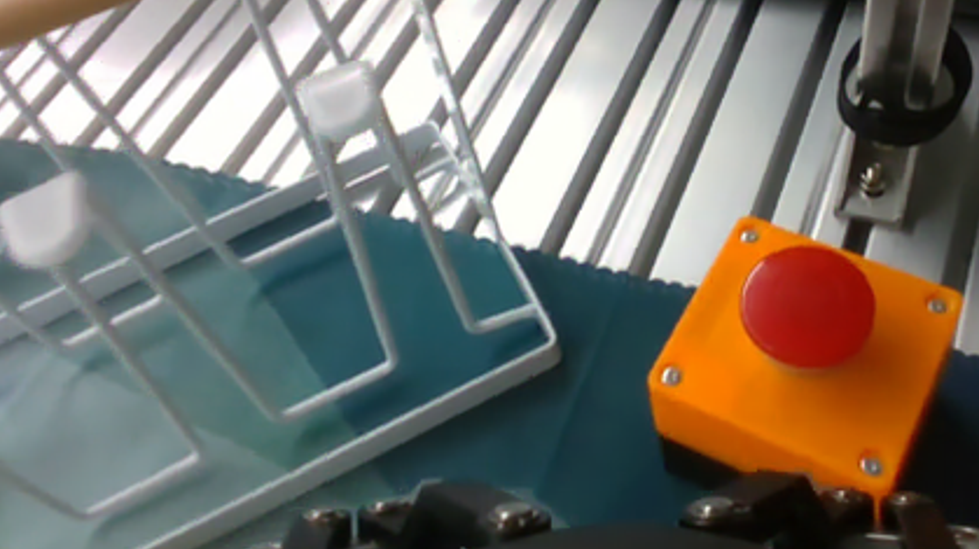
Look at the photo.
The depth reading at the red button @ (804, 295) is 0.313 metres.
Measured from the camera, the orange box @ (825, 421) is 0.311 metres away.
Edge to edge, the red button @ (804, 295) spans 0.039 metres.
